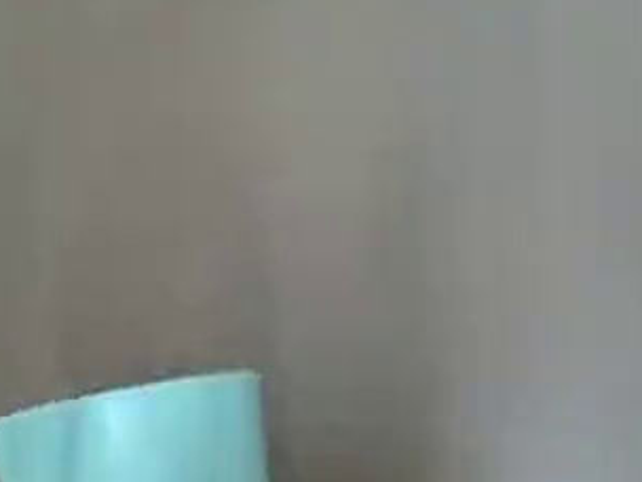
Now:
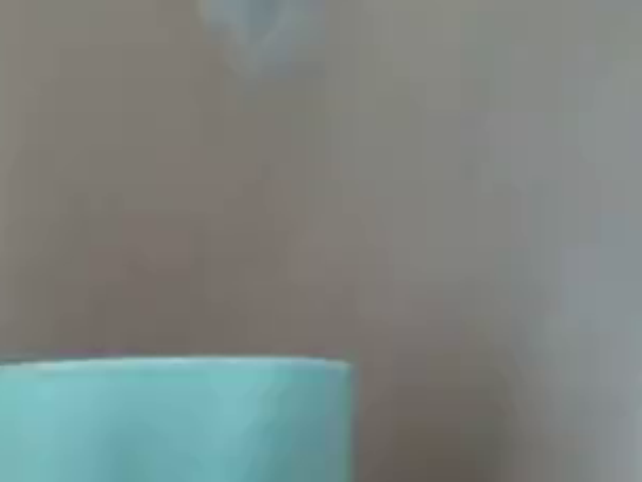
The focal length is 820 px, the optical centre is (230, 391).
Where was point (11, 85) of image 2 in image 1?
out of view
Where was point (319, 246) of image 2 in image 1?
out of view
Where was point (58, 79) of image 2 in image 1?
out of view
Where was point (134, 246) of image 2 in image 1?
out of view
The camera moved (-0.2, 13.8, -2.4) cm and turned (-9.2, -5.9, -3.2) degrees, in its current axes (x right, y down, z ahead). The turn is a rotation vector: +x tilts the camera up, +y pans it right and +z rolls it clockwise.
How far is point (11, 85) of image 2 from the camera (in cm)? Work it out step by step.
In image 1: out of view, so can't triangulate
Estimated depth ≈ 30.9 cm
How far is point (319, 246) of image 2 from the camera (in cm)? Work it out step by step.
In image 1: out of view, so can't triangulate
Estimated depth ≈ 27.6 cm
